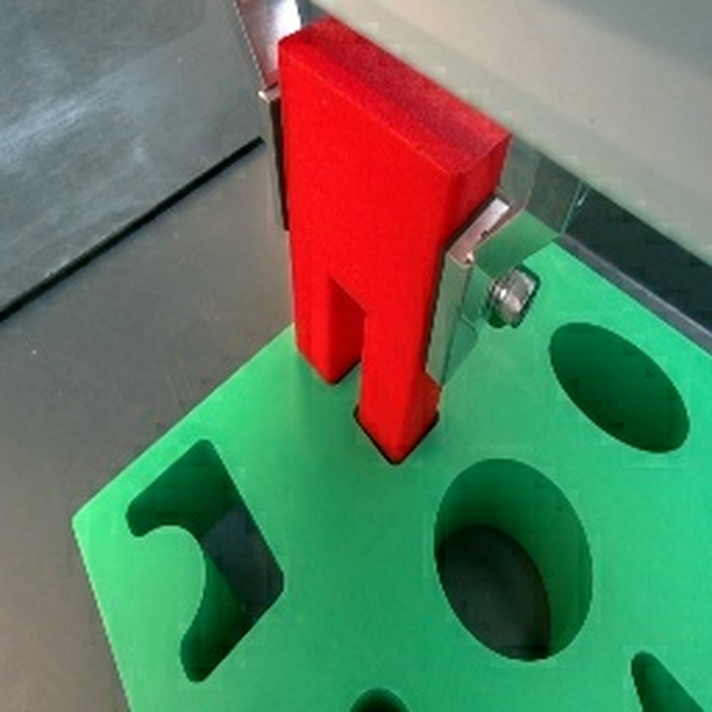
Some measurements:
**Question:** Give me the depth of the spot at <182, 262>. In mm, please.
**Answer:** 310

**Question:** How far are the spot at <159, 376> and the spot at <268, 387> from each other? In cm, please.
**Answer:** 10.7

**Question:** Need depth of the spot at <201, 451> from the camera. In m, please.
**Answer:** 0.185

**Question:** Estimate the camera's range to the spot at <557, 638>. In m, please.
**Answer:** 0.165

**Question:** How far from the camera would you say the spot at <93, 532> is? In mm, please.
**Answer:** 166

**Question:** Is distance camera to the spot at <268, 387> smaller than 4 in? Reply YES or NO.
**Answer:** NO

